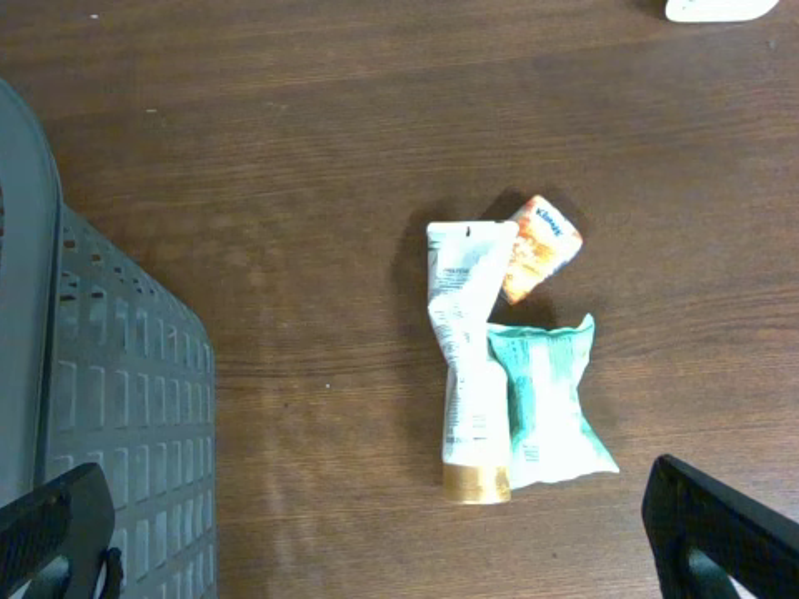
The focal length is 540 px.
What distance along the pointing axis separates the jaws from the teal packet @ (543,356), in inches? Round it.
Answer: 10in
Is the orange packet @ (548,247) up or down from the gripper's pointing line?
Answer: down
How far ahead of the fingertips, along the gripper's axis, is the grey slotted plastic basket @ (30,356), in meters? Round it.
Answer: 0.07m
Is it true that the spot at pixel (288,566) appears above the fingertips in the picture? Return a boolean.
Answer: false
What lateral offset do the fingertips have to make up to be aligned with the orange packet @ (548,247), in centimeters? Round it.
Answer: right 13cm
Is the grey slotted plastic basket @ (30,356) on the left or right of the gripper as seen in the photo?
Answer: left
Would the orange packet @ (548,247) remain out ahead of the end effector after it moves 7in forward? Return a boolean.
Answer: true
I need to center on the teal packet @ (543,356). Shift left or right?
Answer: right
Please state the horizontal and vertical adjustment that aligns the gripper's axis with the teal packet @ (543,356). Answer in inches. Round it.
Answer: right 5in / down 5in
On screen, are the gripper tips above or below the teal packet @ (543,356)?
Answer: below
